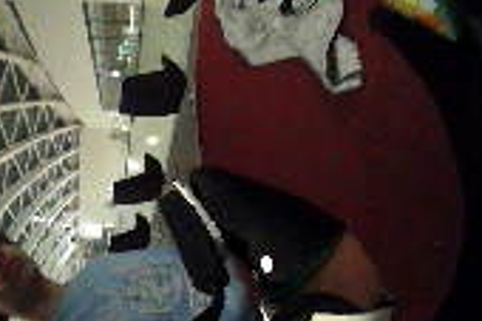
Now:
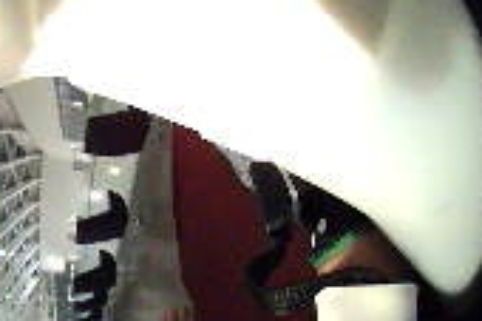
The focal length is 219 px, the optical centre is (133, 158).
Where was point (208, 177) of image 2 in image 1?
[223, 75]
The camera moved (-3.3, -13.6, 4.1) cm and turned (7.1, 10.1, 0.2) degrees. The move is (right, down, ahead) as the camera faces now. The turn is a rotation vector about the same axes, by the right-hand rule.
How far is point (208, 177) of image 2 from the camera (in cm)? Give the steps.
In image 1: (223, 75)
Lens distortion: too large to triangulate
Estimated depth ≈ 36.6 cm
